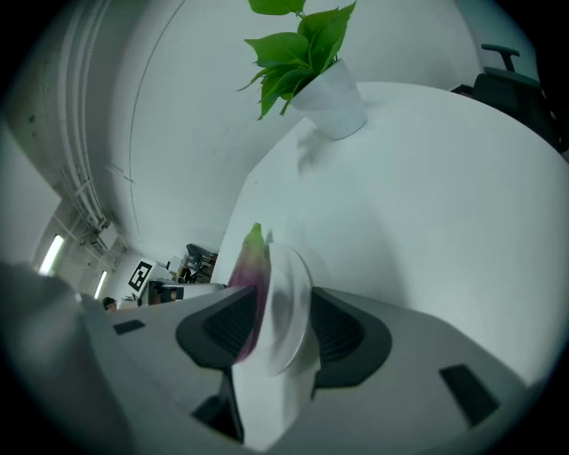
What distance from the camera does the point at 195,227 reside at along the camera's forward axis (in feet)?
7.392

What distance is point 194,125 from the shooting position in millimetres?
943

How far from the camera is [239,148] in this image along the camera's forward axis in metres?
1.154

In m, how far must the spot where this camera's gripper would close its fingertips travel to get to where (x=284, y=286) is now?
0.026

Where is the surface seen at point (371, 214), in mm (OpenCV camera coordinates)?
(79, -9, 108)

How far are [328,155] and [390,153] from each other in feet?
0.331

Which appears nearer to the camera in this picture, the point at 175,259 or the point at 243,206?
the point at 243,206

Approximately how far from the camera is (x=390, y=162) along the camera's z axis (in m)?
0.110

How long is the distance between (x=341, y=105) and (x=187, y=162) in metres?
1.684

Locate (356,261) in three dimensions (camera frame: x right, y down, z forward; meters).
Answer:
(0.061, 0.031, 0.100)

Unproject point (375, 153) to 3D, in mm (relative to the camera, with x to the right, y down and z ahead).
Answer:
(110, -84, 129)

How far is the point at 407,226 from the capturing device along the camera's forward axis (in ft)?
0.261

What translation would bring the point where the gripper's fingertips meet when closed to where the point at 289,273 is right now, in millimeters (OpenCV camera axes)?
(14, -1, 30)

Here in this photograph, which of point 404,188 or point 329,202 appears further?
point 329,202

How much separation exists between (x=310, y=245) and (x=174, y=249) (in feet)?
13.983

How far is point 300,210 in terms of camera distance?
0.190m

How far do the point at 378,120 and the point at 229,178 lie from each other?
1.529 metres

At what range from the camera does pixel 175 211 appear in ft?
6.195

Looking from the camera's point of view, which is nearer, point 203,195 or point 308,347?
point 308,347

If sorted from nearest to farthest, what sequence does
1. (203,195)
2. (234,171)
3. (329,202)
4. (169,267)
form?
(329,202) < (234,171) < (203,195) < (169,267)

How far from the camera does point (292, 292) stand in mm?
127

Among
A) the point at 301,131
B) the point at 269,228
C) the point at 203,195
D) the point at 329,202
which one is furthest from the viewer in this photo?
the point at 203,195

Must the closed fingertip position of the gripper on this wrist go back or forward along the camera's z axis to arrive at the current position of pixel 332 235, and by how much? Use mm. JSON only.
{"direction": "forward", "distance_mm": 25}

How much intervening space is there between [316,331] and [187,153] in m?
1.720

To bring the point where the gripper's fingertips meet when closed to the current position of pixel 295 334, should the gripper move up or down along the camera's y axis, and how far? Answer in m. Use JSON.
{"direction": "down", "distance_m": 0.050}

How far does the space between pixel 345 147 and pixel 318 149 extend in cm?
6.6

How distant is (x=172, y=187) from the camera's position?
1.502m
